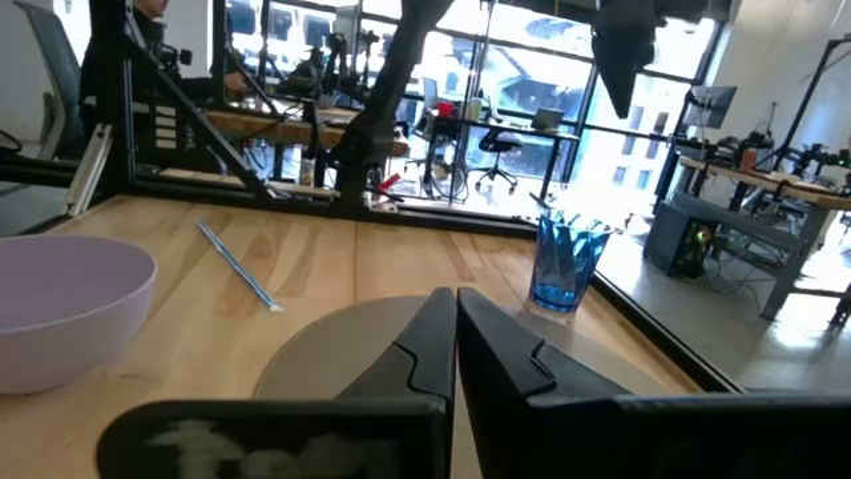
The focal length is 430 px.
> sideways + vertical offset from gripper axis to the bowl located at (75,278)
left: 302 millimetres; down: 103 millimetres
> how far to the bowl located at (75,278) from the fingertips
391 millimetres
